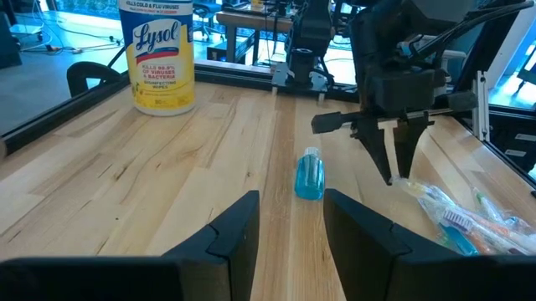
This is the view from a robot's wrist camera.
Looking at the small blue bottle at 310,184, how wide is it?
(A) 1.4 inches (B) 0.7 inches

A

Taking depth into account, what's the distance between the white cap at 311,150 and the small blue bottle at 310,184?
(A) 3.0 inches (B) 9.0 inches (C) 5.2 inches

A

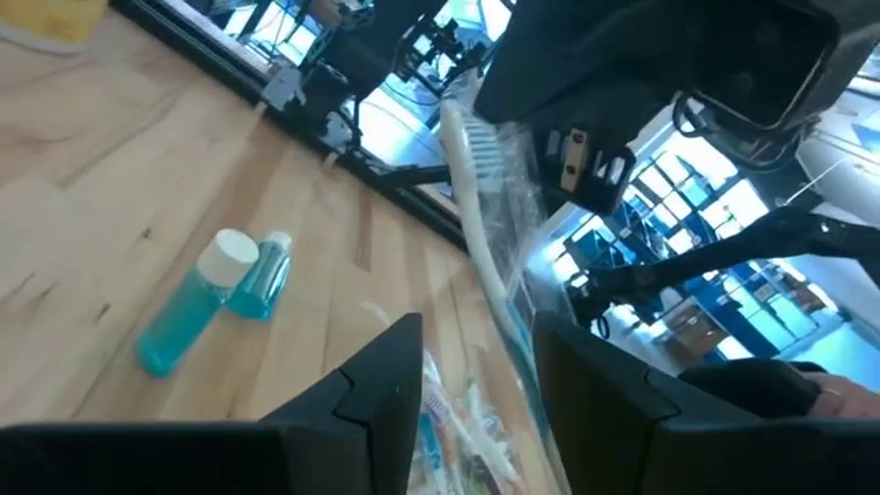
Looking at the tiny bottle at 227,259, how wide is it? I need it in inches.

0.9 inches

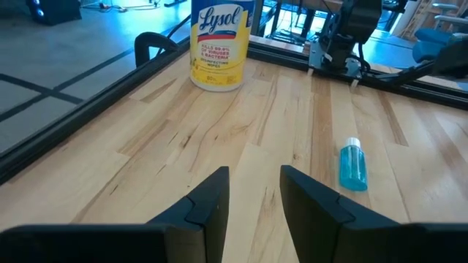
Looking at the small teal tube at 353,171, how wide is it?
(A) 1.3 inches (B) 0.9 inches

A

